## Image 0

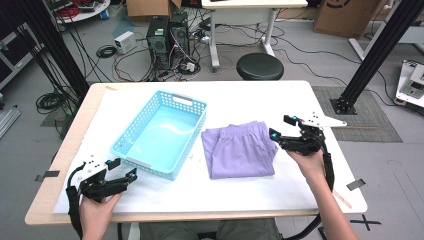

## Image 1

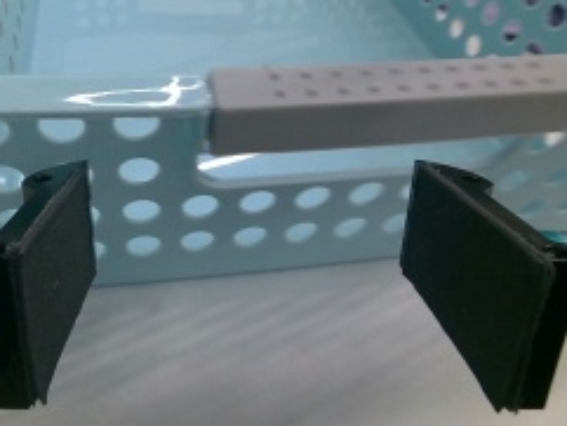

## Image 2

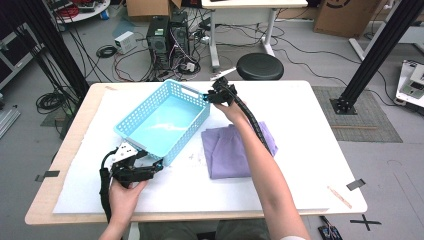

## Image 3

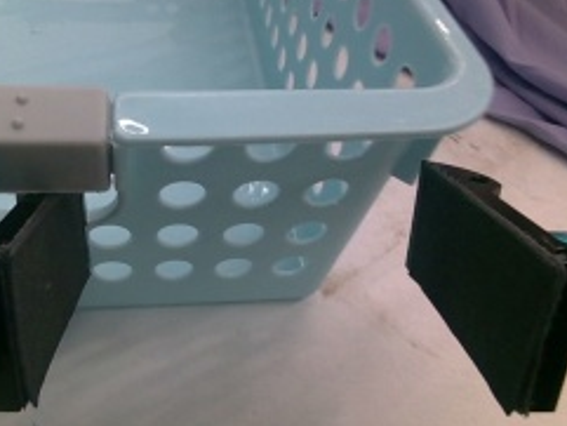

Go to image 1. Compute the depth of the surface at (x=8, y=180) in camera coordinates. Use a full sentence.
The estimated depth of the surface at (x=8, y=180) from the camera is 10.6 centimetres.
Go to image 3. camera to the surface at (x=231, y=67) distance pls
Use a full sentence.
As far as I can tell, the surface at (x=231, y=67) is 22.8 centimetres from the camera.
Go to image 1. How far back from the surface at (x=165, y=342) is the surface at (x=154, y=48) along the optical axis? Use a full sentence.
The depth gap between the surface at (x=165, y=342) and the farther surface at (x=154, y=48) is 9.3 centimetres.
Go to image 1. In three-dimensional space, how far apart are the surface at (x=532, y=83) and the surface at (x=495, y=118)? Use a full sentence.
As the crow flies, the surface at (x=532, y=83) to the surface at (x=495, y=118) is 0.9 centimetres.
